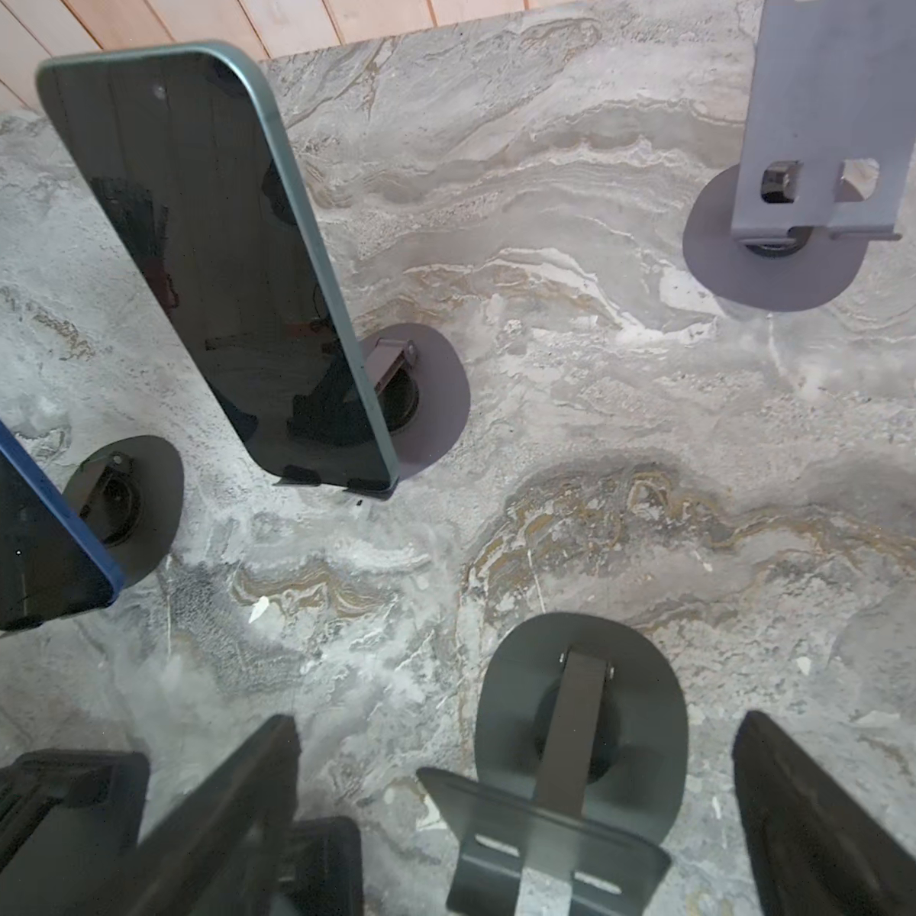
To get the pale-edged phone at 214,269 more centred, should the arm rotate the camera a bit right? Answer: no
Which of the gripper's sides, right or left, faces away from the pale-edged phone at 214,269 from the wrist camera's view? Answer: right
